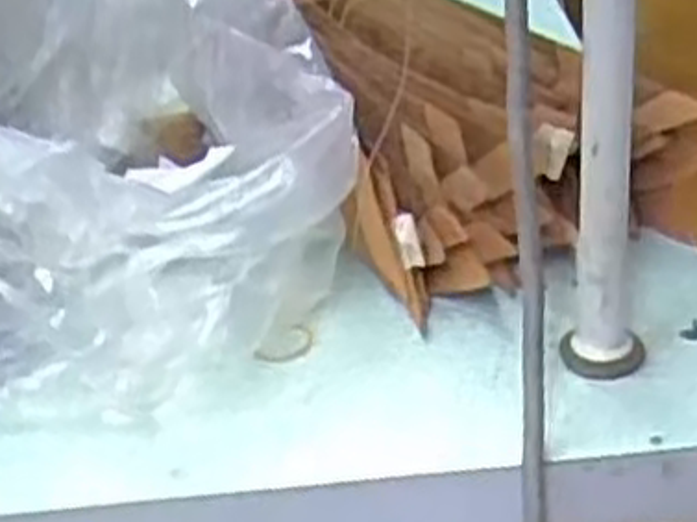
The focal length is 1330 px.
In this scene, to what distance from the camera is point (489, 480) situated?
1.406ft

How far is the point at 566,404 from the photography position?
45.4cm

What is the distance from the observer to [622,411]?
0.447 metres

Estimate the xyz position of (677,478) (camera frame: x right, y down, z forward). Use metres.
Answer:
(0.108, 0.071, 0.435)

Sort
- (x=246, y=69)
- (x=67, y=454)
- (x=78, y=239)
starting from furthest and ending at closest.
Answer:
1. (x=246, y=69)
2. (x=67, y=454)
3. (x=78, y=239)

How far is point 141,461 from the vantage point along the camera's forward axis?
0.456m

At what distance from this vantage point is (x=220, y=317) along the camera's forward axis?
0.428 m

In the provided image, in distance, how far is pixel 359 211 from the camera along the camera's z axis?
50.7cm

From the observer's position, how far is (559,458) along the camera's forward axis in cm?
43.3

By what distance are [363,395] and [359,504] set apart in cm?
5.7

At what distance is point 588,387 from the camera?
0.459 metres

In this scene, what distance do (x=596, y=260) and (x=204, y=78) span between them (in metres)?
0.184

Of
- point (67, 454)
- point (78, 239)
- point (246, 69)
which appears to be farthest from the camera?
point (246, 69)

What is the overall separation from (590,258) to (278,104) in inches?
5.45

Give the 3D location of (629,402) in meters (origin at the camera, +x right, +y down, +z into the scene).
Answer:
(0.095, 0.048, 0.451)

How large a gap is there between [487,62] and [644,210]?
0.089 metres

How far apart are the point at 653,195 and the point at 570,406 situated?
0.132 meters

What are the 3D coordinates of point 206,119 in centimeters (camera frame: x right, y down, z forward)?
(-5.8, -5.8, 54.6)

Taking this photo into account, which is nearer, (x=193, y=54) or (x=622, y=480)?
(x=622, y=480)

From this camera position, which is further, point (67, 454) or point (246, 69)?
point (246, 69)

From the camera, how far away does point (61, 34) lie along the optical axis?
0.573m

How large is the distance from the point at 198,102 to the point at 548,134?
0.148 metres

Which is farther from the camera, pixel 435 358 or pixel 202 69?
pixel 202 69
